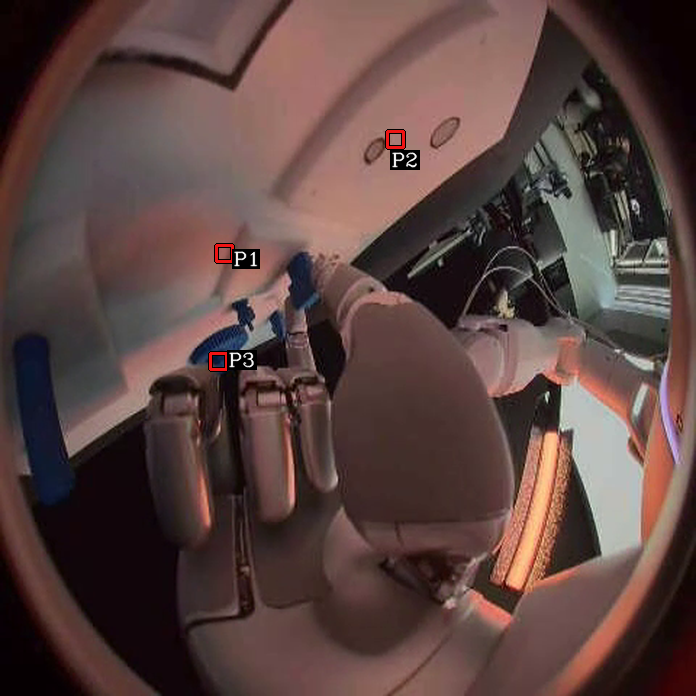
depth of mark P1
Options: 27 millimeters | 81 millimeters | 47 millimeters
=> 81 millimeters
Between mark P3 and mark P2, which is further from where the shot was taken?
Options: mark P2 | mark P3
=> mark P3
